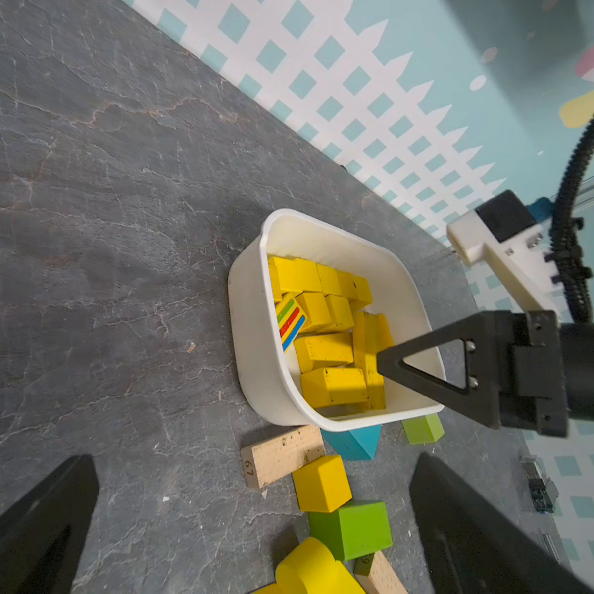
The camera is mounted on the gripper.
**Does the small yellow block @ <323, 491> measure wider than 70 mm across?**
no

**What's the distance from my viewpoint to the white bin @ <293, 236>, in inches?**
approx. 11.9 in

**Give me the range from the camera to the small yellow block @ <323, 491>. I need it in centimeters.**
approx. 23.6 cm

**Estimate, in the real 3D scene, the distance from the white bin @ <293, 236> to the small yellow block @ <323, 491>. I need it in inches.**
approx. 7.6 in

